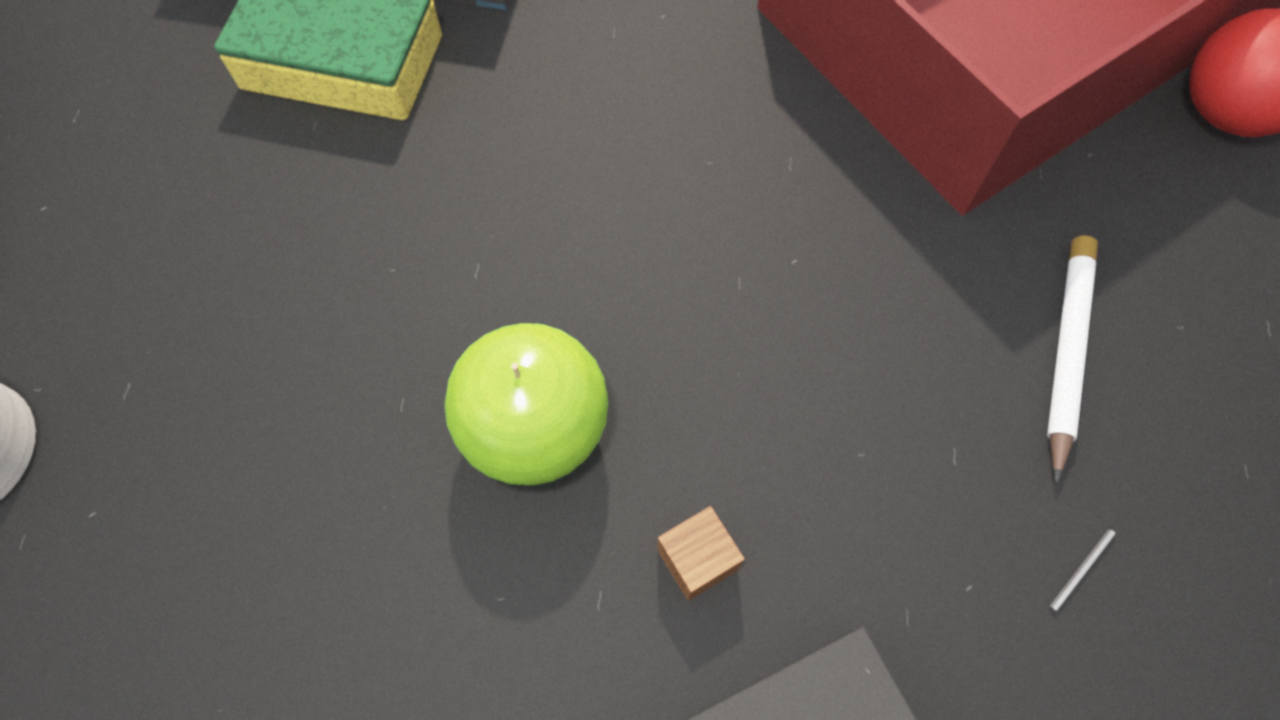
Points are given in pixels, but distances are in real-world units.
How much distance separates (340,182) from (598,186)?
0.449 ft

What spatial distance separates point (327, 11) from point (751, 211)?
0.250 m

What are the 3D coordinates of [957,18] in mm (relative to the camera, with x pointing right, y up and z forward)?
(182, 196, 517)

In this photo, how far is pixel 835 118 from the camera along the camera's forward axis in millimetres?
493

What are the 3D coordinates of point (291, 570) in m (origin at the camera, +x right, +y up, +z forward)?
(-0.153, -0.093, 0.396)

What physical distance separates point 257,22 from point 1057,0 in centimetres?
44.8

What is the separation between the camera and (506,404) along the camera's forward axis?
14.15 inches

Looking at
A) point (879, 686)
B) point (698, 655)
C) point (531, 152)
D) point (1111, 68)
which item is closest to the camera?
point (879, 686)

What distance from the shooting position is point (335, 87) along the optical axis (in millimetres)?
478

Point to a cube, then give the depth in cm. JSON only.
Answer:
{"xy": [699, 553], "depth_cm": 37.2}

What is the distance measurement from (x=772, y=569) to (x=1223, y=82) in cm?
33.6

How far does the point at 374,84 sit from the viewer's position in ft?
1.534

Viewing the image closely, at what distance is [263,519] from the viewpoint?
0.405 metres

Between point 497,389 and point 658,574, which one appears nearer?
point 497,389

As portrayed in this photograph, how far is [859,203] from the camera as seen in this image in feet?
1.544

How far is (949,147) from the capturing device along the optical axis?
0.446m

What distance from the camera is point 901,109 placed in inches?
18.19

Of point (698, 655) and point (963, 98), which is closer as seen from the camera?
point (698, 655)
